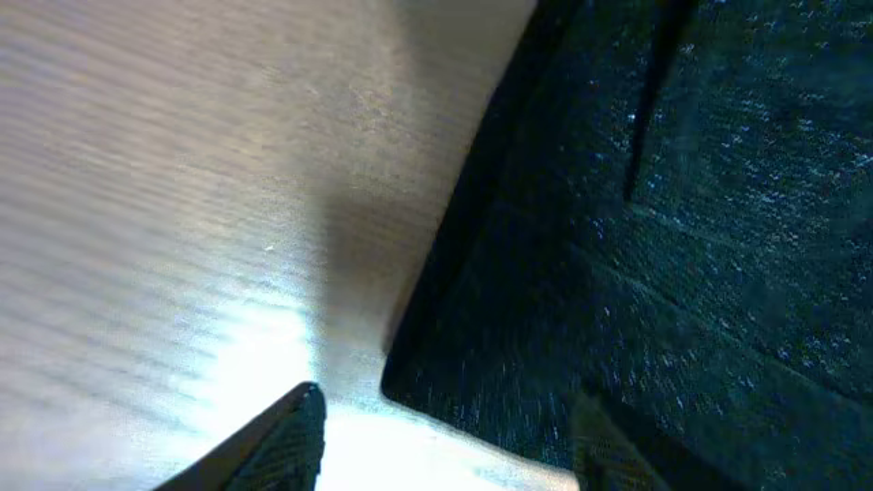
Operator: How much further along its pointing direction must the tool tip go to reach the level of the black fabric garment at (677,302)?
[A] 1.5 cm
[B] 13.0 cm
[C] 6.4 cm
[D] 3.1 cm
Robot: [C]
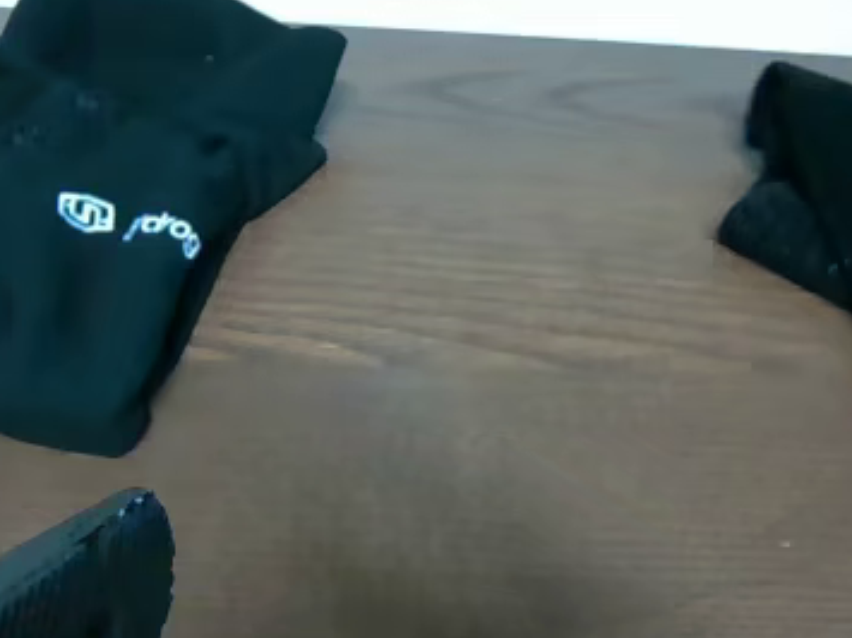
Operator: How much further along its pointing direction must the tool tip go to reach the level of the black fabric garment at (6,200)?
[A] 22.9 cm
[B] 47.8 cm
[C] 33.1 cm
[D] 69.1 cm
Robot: [A]
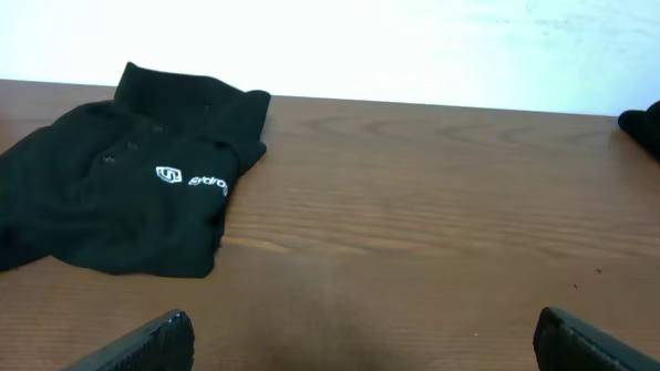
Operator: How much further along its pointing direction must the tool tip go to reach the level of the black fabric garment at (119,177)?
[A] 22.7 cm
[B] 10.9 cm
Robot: [A]
